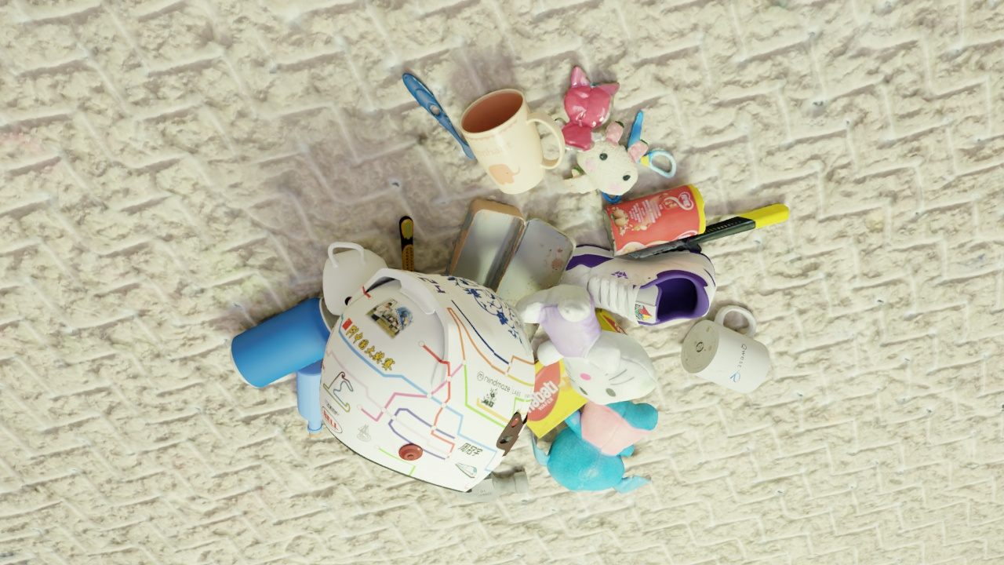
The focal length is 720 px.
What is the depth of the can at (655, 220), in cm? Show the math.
Opposite edges: (607, 232), (704, 206)
Actual size across the view ≈ 13.1 cm
Apparent size = √((704 − 607)² + (232 − 206)²) = 100 px
Depth = focal length × actual size / apparent size = 720 × 13.1 / 100 = 94.3 cm
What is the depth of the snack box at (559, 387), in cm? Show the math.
Opposite edges: (527, 418), (624, 332)
Actual size across the view ≈ 19.2 cm
Apparent size = √((624 − 527)² + (418 − 332)²) = 130 px
Depth = focal length × actual size / apparent size = 720 × 19.2 / 130 = 106.3 cm
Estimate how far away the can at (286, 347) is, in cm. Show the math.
Opposite edges: (237, 368), (327, 323)
Actual size across the view ≈ 13.7 cm
Apparent size = √((327 − 237)² + (368 − 323)²) = 101 px
Depth = focal length × actual size / apparent size = 720 × 13.7 / 101 = 97.7 cm
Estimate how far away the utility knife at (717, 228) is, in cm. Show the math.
Opposite edges: (626, 256), (788, 210)
Actual size across the view ≈ 22.7 cm
Apparent size = √((788 − 626)² + (256 − 210)²) = 168 px
Depth = focal length × actual size / apparent size = 720 × 22.7 / 168 = 97.3 cm
